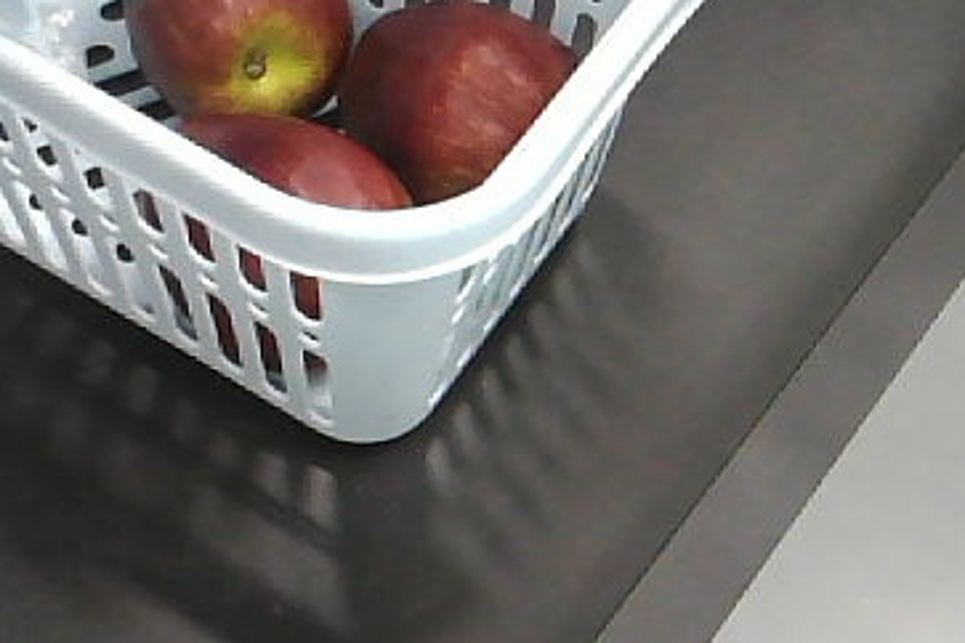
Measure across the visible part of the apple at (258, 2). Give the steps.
Actual span ≈ 7.0 cm
Opposite edges: (123, 6), (346, 1)
Span in the image = √((346 − 123)² + (6 − 1)²) = 223 px
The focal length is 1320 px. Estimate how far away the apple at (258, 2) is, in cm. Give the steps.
Distance from the camera = focal length × actual span / span in the image = 1320 × 7.0 / 223 = 41.4 cm
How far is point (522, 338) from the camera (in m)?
0.45
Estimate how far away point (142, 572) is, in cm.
39.2
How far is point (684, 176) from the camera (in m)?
0.49
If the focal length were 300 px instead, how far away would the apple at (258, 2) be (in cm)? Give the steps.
Distance from the camera = focal length × actual span / span in the image = 300 × 7.0 / 223 = 9.4 cm
